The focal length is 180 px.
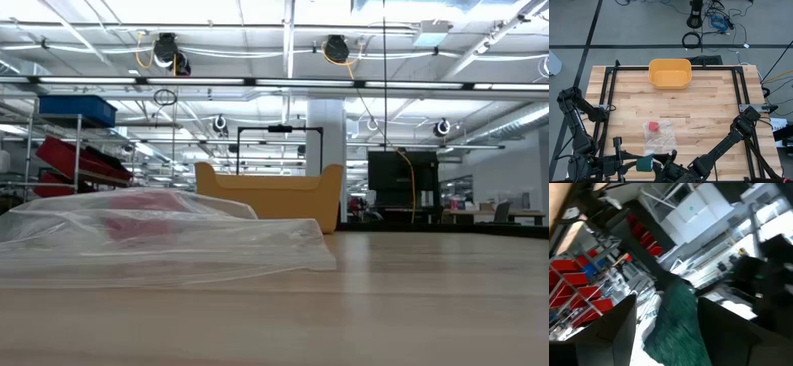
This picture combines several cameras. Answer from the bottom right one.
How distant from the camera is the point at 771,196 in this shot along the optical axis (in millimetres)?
4378

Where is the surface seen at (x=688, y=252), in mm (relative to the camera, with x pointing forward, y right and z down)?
(5393, 474, -650)

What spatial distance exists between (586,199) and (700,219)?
4364 millimetres

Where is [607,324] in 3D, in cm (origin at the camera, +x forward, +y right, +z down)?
(6.5, -2.3, 1.9)

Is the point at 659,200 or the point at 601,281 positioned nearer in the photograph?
the point at 601,281

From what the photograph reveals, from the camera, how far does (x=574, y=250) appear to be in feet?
10.541

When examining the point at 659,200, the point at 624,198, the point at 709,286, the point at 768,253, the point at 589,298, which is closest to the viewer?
the point at 768,253

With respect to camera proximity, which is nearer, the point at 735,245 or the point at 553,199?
the point at 553,199

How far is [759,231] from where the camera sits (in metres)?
3.550

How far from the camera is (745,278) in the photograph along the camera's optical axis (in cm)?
29.6

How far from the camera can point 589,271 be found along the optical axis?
315.8 cm

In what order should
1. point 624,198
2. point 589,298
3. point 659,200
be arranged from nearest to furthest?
point 589,298, point 624,198, point 659,200

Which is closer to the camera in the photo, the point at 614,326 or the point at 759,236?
the point at 614,326

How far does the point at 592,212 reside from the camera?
451mm

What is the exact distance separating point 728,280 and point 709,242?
5.022 meters

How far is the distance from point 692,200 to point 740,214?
126.8cm

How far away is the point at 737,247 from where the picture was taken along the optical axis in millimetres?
4630

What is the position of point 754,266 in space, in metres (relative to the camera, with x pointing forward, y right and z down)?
(0.306, 0.131, -0.012)

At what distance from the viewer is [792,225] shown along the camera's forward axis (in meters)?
3.560

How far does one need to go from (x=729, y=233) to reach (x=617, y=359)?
17.142ft

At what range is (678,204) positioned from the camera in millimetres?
4520

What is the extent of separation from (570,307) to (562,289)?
0.371m

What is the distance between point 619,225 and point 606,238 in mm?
50
